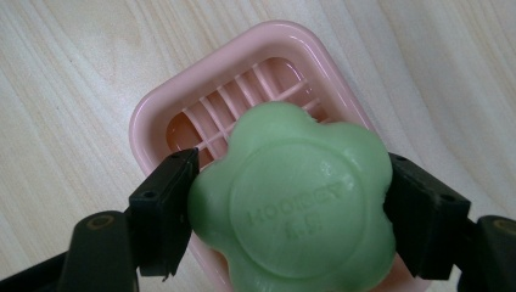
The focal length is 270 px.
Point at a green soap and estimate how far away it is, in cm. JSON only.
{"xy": [285, 200], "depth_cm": 6.7}
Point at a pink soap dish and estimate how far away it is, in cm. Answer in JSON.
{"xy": [273, 65], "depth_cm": 11.3}
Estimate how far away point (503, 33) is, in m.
0.12
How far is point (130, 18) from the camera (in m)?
0.13
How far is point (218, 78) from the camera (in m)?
0.10
